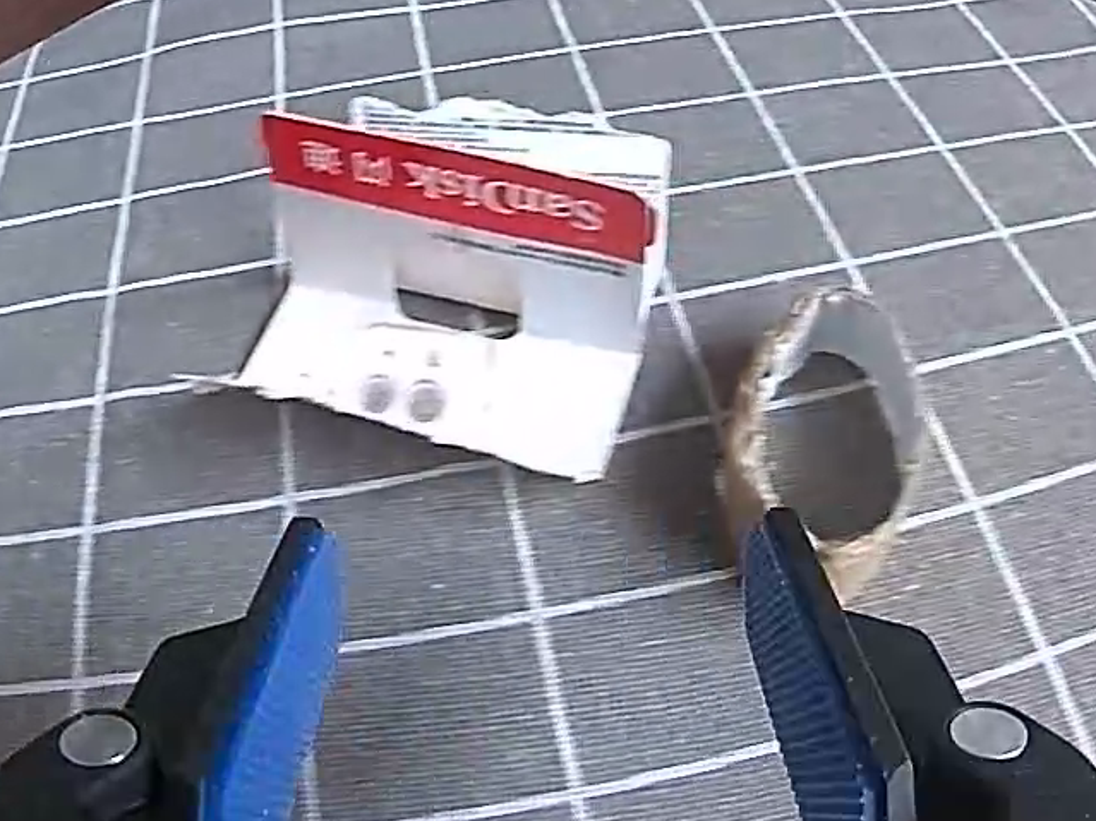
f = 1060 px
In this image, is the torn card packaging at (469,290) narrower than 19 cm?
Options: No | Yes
Yes

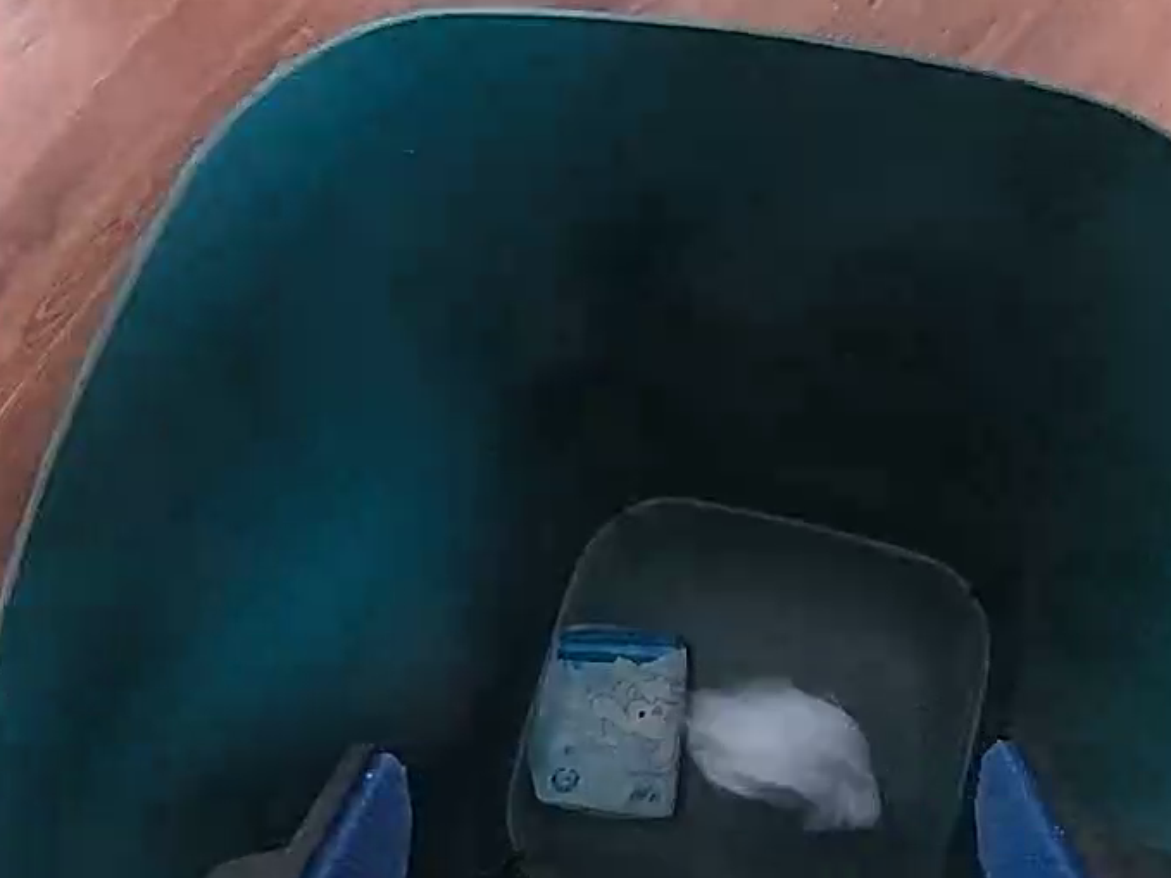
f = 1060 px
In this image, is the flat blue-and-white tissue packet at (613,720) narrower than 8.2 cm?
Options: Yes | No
Yes

